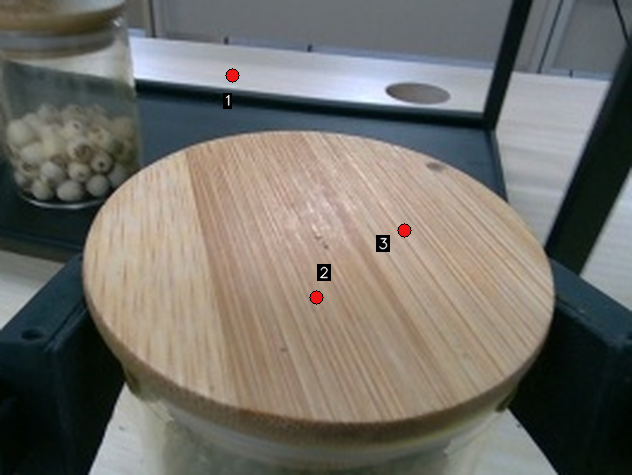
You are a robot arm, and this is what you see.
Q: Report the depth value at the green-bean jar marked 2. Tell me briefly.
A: Roughly 7.0 cm from the viewpoint.
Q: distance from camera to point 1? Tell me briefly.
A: 48.9 cm or so.
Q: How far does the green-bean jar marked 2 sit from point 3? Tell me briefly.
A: Close to 2.2 cm.
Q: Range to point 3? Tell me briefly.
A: Close to 8.5 cm.
